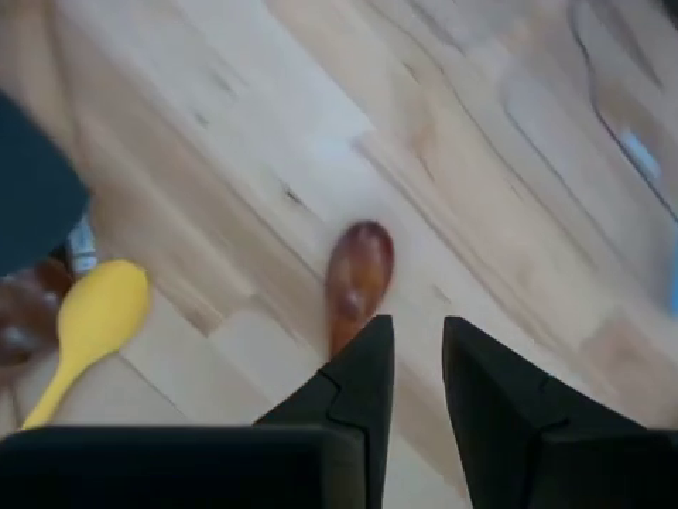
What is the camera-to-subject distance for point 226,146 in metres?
0.303

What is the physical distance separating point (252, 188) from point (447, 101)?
0.145 meters

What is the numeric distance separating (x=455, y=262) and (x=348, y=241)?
0.079 metres

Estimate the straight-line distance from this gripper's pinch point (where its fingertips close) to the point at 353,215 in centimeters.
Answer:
20.5

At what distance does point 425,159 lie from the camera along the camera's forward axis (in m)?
0.310

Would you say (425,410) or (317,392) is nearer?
(317,392)

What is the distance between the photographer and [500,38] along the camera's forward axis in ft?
1.030

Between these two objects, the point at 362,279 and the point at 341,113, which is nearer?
the point at 362,279

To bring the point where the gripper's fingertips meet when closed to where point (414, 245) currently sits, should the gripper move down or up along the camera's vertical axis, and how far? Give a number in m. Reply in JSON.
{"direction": "up", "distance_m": 0.025}

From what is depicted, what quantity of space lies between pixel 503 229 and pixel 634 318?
0.393 ft

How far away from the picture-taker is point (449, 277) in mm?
310

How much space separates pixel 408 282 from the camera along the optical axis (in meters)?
0.309

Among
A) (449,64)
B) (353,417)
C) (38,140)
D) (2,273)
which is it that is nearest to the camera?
(353,417)

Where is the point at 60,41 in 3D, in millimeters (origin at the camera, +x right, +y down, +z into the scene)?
(-171, -131, 297)

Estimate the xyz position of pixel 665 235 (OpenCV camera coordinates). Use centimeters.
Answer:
(24.2, -1.4, 31.9)

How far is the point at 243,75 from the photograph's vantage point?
0.998 ft

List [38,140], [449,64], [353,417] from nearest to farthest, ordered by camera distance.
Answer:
[353,417], [38,140], [449,64]

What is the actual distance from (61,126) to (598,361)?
0.389 m

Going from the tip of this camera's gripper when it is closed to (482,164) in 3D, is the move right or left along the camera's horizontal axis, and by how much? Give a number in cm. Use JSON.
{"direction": "right", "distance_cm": 8.0}

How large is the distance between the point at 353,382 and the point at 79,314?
261mm

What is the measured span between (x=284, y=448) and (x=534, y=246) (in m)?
0.313

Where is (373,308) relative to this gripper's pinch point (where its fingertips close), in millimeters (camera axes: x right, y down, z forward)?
(3, 16, 189)

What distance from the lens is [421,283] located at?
1.015ft

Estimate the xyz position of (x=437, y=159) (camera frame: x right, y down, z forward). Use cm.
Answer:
(6.8, -6.5, 31.1)

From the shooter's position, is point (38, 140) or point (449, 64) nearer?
point (38, 140)

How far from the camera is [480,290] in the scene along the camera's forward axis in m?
0.311

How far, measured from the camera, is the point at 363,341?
0.086 meters
